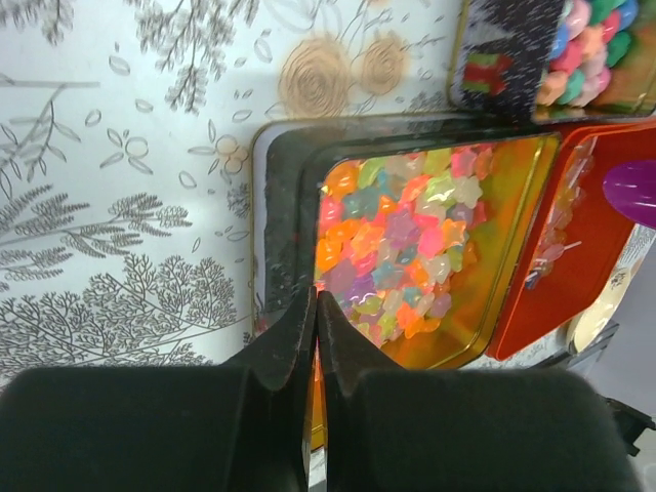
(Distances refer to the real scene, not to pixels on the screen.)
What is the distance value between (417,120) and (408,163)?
0.077 feet

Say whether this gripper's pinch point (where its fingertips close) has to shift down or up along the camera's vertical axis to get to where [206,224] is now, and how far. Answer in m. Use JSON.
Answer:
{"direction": "up", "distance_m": 0.029}

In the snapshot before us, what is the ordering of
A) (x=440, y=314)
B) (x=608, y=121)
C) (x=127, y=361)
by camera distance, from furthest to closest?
(x=440, y=314)
(x=608, y=121)
(x=127, y=361)

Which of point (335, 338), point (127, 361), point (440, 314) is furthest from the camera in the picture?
point (440, 314)

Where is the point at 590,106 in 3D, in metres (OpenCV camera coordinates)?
(0.210, -0.111, 0.308)

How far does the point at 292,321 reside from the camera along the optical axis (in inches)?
4.24

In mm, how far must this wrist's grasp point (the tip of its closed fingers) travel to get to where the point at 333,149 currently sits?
55

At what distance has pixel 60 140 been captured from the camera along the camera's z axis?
0.460 ft

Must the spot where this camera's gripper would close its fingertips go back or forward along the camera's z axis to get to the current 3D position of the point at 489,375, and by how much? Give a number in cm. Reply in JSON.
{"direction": "back", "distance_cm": 11.6}

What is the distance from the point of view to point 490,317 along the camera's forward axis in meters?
0.296

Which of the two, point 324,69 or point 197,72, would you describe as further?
point 324,69

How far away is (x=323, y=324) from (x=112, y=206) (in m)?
0.106

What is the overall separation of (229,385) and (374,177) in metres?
0.194

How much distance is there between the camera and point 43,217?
5.80 inches

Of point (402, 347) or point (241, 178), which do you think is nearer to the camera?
point (241, 178)

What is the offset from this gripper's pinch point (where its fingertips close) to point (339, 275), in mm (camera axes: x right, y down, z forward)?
(13, -3, 87)

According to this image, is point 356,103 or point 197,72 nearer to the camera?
point 197,72

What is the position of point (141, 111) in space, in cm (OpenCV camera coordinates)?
(-6.7, -5.2, 15.1)

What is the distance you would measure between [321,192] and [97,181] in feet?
0.284

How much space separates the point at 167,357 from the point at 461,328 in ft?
0.718

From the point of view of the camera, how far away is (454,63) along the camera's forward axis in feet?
0.746

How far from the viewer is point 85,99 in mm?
139

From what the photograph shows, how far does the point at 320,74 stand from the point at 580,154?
0.288 metres

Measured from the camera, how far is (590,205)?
1.281 feet

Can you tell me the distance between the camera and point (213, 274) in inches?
7.91

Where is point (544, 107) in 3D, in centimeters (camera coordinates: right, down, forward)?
(14.8, -9.4, 26.3)

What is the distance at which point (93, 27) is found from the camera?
13.1 centimetres
